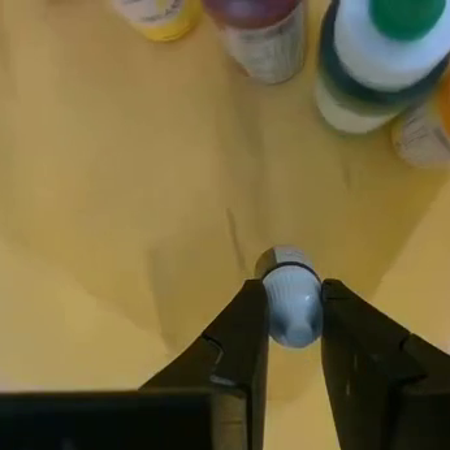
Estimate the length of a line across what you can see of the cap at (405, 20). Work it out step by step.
Physical size: about 1.3 cm
Edges: (372, 20), (436, 20)
Apparent size = 436 - 372 = 64 px
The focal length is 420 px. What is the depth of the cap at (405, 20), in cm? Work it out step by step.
Depth = focal length * physical size / apparent size = 420 * 1.3 / 64 = 8.5 cm
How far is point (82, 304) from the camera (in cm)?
20.8
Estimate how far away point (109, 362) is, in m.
0.211
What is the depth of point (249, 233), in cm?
19.6
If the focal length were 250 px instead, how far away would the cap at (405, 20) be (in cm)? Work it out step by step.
Depth = focal length * physical size / apparent size = 250 * 1.3 / 64 = 5.1 cm
